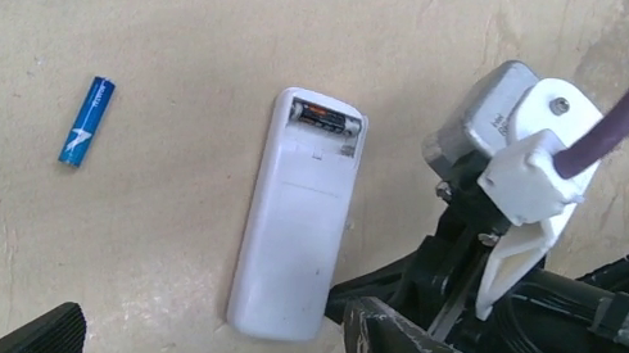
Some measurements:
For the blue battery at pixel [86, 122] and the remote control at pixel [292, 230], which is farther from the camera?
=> That's the remote control.
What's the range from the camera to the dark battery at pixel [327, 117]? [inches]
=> That's 11.5 inches.
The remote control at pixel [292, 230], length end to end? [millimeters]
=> Around 134 millimeters, longest side.
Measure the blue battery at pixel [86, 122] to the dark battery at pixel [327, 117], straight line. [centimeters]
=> Approximately 12.3 centimeters.
